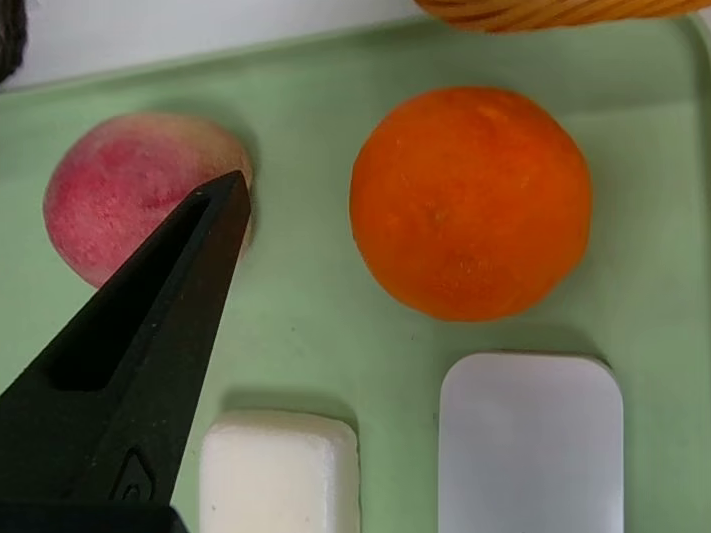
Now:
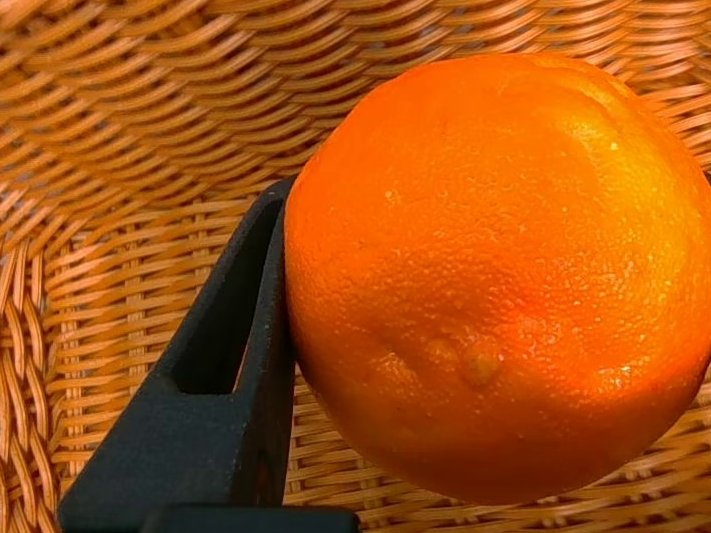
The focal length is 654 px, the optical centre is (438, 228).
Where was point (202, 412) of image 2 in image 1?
on the gripper
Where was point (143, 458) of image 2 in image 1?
on the gripper
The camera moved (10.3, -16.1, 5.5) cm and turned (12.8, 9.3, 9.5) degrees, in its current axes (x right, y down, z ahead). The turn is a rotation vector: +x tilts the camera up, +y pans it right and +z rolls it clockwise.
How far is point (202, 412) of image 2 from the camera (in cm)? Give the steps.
In image 1: it moves with the camera, so can't triangulate
Depth ≈ 8.1 cm
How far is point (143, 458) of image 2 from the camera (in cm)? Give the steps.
In image 1: it moves with the camera, so can't triangulate
Depth ≈ 7.5 cm
